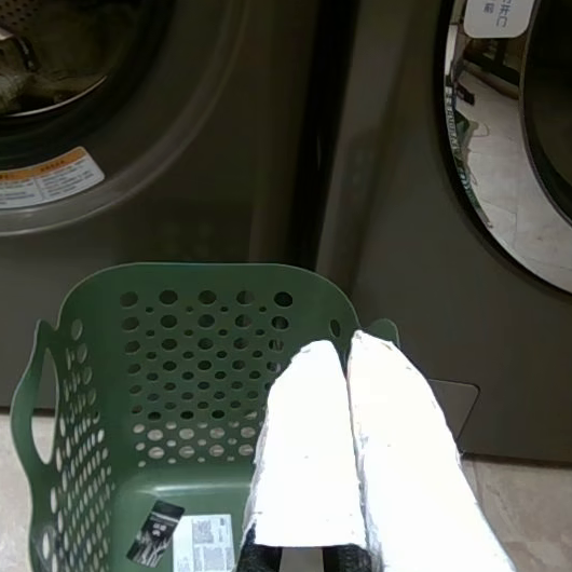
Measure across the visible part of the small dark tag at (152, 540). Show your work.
Physical size ≈ 8.2 cm
Opposite edges: (140, 563), (172, 505)
Apparent size = √((172 - 140)² + (563 - 505)²) = 66 px
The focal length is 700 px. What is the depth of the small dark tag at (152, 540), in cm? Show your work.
Depth = focal length × physical size / apparent size = 700 × 8.2 / 66 = 87.0 cm
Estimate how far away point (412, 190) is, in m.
0.676
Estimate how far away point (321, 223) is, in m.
0.738
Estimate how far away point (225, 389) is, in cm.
80.7
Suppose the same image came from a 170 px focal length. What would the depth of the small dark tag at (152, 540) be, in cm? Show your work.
Depth = focal length × physical size / apparent size = 170 × 8.2 / 66 = 21.1 cm
